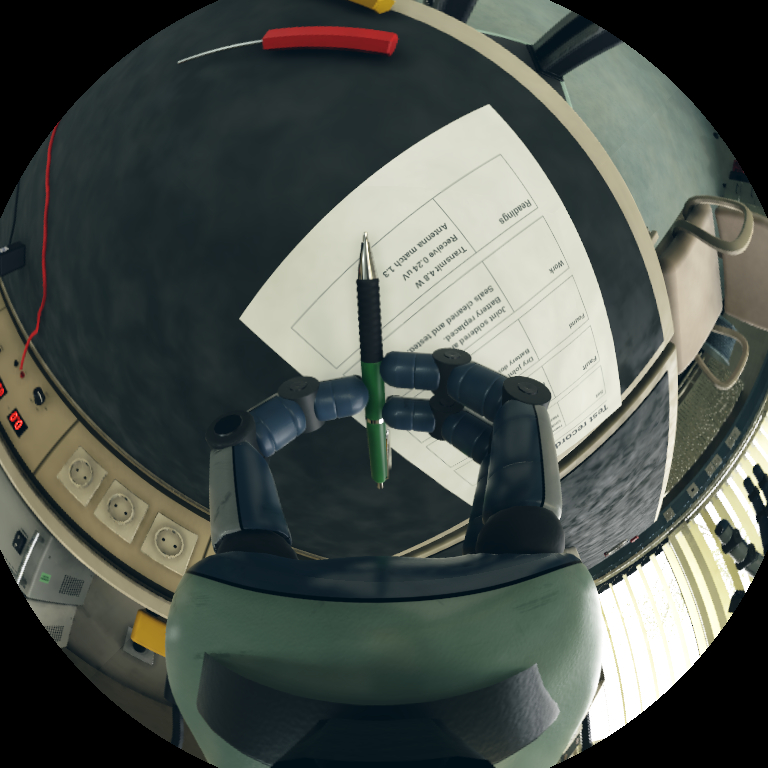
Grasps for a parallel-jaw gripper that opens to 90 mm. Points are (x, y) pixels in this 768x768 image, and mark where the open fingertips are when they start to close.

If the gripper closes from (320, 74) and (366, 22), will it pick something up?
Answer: Yes

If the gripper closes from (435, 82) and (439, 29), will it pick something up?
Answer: No

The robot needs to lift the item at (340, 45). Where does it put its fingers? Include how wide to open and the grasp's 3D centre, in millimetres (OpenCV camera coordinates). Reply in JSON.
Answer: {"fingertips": [[317, 72], [337, 20]], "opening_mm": 59, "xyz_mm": [-33, -201, 42]}

